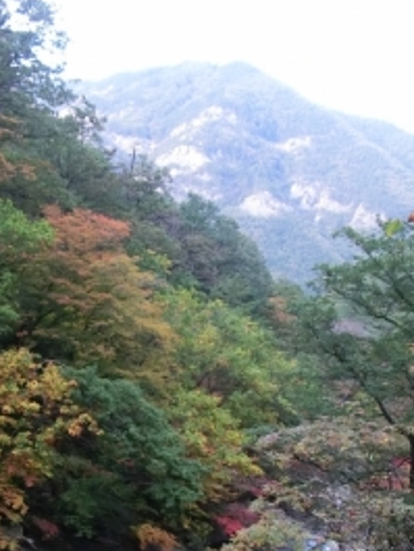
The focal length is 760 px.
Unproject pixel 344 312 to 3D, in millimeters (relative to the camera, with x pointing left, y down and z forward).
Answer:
(-3396, 980, 19433)

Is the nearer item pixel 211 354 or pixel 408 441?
pixel 408 441

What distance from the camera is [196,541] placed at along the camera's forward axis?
2694 centimetres

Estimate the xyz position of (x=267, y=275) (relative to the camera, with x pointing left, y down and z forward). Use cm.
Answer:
(-442, 15, 5810)

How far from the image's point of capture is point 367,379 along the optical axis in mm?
18635

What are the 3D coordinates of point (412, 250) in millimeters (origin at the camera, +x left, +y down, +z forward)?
(-4699, -496, 18318)

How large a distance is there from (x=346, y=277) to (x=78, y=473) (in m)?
10.6

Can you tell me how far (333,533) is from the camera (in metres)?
14.7

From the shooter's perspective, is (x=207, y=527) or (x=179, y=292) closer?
(x=207, y=527)

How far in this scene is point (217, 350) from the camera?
106 ft

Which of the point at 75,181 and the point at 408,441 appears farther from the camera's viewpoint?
the point at 75,181

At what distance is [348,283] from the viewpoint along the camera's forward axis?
18.7 meters

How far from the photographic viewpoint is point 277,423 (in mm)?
32724

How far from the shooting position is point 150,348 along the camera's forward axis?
2597 centimetres

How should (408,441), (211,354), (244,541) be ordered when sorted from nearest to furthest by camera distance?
(244,541)
(408,441)
(211,354)

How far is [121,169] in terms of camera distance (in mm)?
48662

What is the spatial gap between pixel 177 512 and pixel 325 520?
33.7ft

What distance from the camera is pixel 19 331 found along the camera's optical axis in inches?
919

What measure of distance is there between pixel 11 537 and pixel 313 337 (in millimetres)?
9729

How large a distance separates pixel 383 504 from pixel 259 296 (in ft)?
124

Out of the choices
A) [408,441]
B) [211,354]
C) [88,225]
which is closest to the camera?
[408,441]

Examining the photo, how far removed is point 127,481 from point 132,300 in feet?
19.1

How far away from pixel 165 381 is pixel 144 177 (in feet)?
80.6
